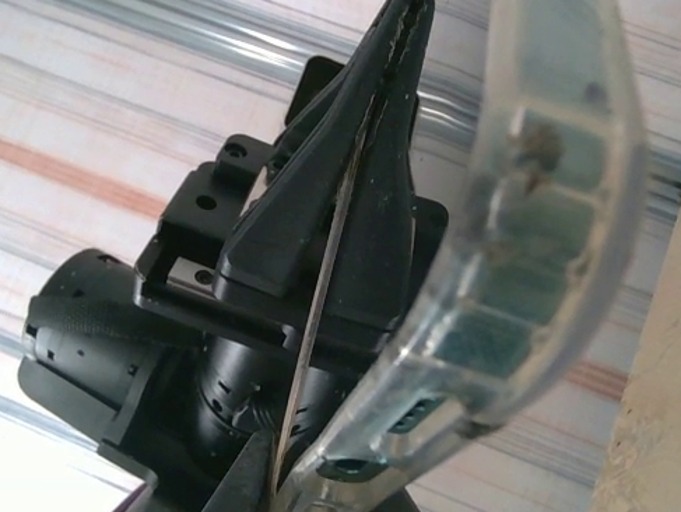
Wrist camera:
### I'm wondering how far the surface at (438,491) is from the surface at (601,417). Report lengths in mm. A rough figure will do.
212 millimeters

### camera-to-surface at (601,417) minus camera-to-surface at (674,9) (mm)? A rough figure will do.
187 millimeters

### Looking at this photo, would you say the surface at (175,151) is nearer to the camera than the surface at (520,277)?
No

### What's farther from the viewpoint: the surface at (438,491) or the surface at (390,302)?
The surface at (438,491)

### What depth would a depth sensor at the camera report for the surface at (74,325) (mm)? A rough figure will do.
246 millimeters

